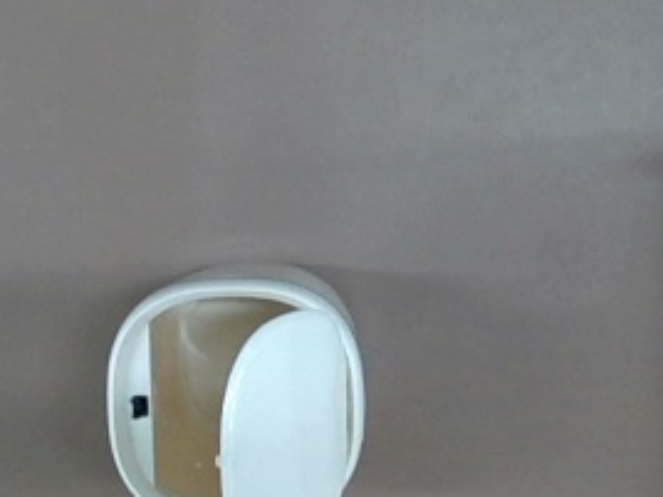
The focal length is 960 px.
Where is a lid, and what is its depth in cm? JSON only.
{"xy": [283, 419], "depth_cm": 49.1}
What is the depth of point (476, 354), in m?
0.627
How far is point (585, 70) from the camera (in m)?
0.606
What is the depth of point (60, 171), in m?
0.617
